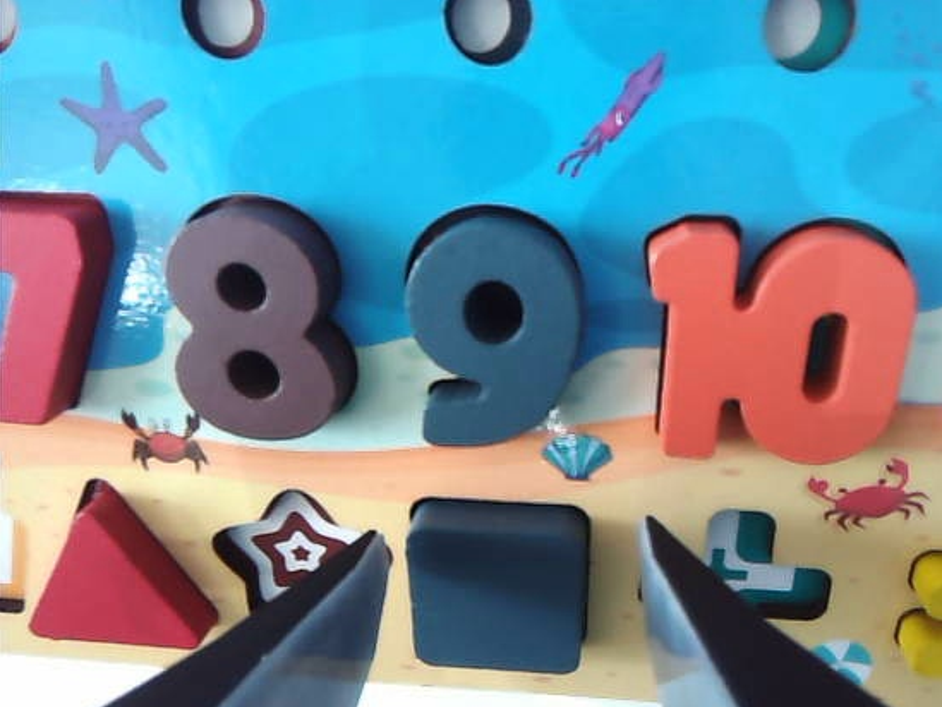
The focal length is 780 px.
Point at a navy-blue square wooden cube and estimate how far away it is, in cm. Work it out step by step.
Position in the image: (500, 568)
Edges: (410, 580), (586, 590)
Size in the image = sqrt((586 - 410)^2 + (590 - 580)^2) = 176 px
True size: about 3.4 cm
Distance from the camera = focal length * true size / size in the image = 780 * 3.4 / 176 = 15.1 cm
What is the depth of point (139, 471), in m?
0.155
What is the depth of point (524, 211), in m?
0.128
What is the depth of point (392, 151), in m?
0.125
